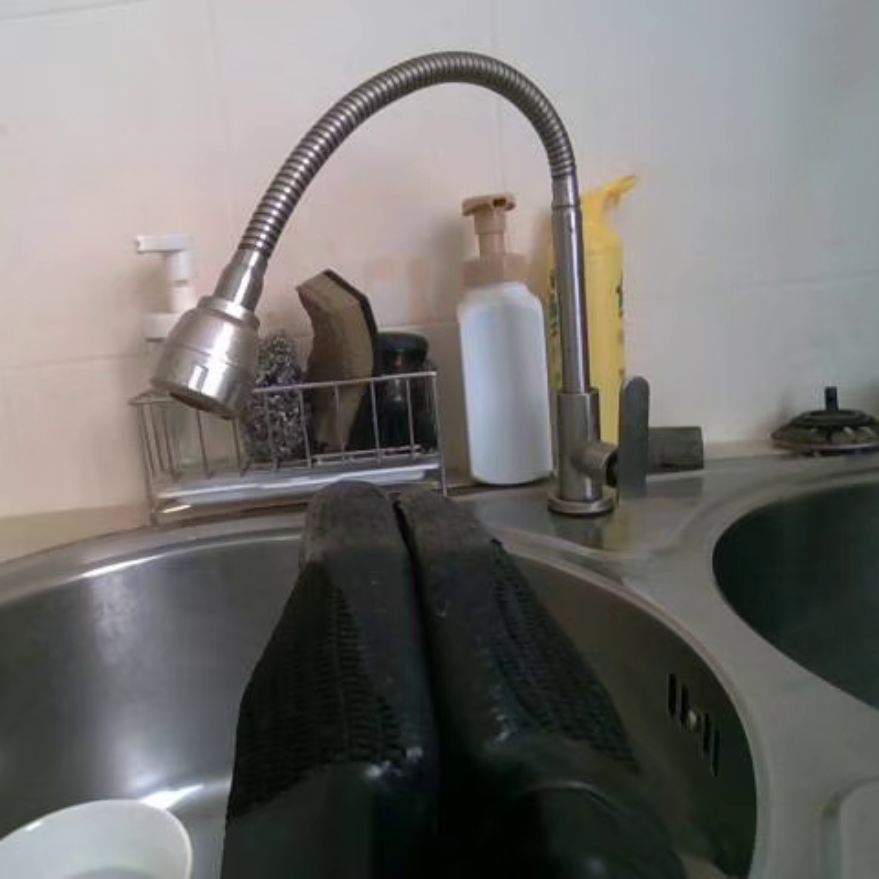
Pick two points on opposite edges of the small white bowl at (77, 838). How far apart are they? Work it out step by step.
Actual size: about 9.2 cm
Edges: (0, 838), (189, 838)
Apparent size = 189 - 0 = 189 px
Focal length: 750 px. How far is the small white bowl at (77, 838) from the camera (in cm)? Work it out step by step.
Depth = focal length * actual size / apparent size = 750 * 9.2 / 189 = 36.5 cm
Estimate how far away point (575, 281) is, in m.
0.414
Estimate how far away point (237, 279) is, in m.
0.294
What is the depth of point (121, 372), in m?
0.538
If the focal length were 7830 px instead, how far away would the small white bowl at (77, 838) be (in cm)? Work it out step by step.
Depth = focal length * actual size / apparent size = 7830 * 9.2 / 189 = 381.1 cm
